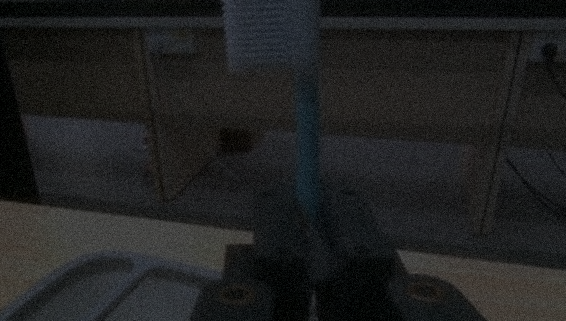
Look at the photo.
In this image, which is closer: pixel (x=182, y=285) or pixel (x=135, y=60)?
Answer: pixel (x=182, y=285)
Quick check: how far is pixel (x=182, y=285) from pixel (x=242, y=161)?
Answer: 194 centimeters
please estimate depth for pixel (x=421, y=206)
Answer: 178 centimeters
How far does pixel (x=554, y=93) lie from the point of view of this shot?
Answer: 134 centimeters
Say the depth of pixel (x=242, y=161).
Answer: 214 centimeters
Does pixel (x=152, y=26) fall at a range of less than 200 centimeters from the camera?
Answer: yes
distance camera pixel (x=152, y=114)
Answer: 165 centimeters
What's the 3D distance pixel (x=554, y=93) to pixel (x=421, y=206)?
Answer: 61 centimeters
